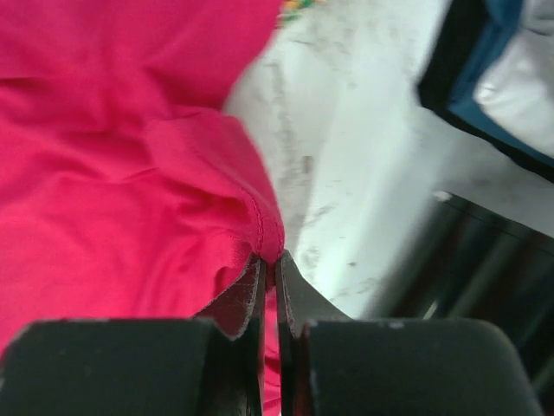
Q1. Estimate the distance that separates the spot at pixel (436,120) and the spot at pixel (50,55). Use mm. Just the number.
A1. 256

Q2. Estimate the distance that separates the spot at pixel (79,237) and the spot at pixel (116,77). Use mm. Just the number.
A2. 111

Q3. Estimate the distance that separates the spot at pixel (67,120) and the spot at pixel (499,303). Use mm. Just the number.
A3. 274

Q4. Is the spot at pixel (68,84) more remote from the camera than the spot at pixel (436,120)? (Y/N)
A4. N.

Q5. What's the depth of the spot at pixel (79,237) in this frame? Use mm. Just the number.
A5. 231

